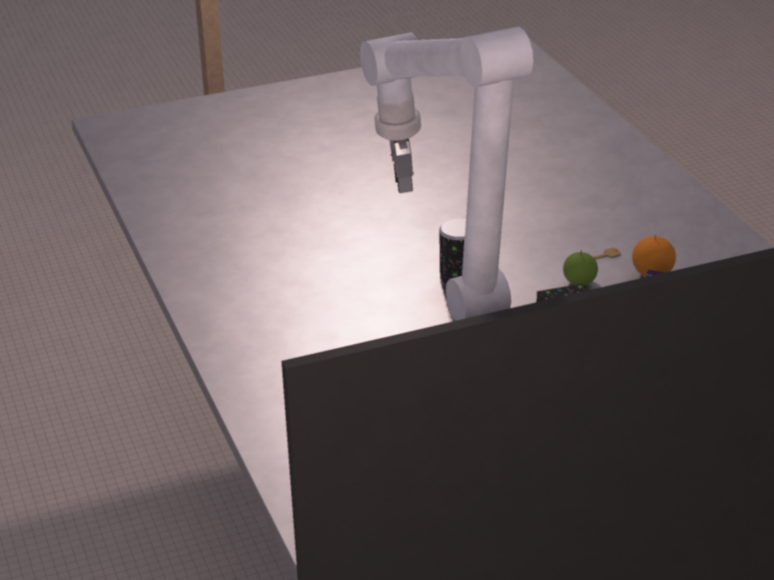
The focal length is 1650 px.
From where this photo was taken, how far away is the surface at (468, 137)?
Around 11.7 ft
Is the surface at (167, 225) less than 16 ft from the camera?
Yes
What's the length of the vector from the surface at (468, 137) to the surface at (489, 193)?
Around 3.4 ft
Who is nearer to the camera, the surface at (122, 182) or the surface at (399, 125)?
The surface at (399, 125)
